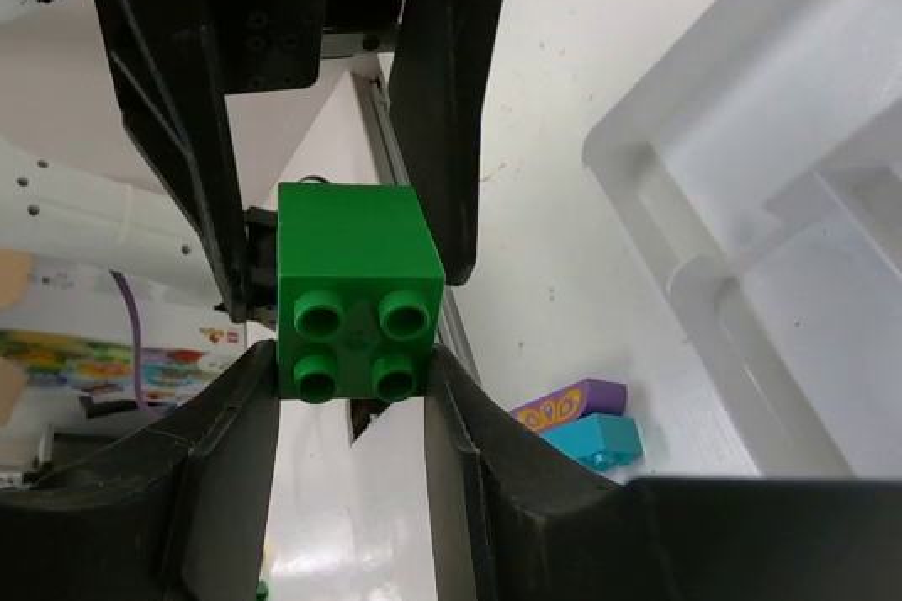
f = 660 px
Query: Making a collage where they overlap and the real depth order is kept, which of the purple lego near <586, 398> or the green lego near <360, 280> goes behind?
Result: The purple lego.
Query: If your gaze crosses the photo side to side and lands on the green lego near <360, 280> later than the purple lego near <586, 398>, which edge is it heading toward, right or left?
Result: Left.
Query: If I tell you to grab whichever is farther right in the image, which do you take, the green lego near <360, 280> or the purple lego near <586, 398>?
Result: The purple lego.
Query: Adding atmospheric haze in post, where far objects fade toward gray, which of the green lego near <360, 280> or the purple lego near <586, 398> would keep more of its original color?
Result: The green lego.
